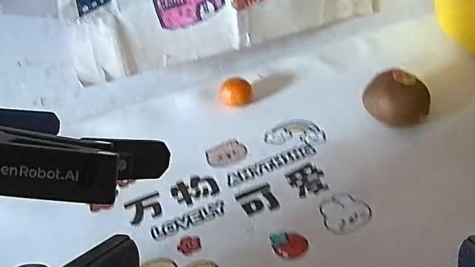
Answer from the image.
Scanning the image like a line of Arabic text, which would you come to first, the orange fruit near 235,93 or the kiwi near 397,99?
the kiwi
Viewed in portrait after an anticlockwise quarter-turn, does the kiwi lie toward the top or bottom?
top
